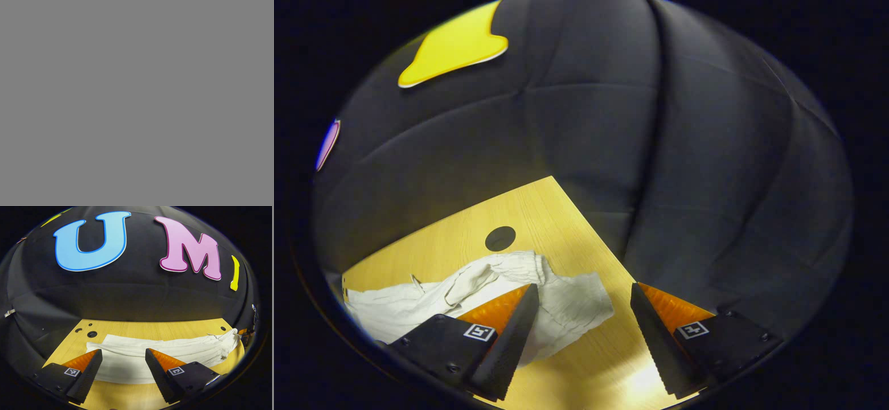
Operator: which one closer to camera, the wooden bench at (x=140, y=330) or pixel (x=79, y=246)?
Robot: pixel (x=79, y=246)
Operator: Find the depth of pixel (x=127, y=283). I need it in mm.
Robot: around 328 mm
Operator: Pixel (x=158, y=297) nearer to the lens than pixel (x=62, y=327)?
Robot: yes
Operator: What's the camera's distance to pixel (x=144, y=302) in mm?
Robot: around 393 mm
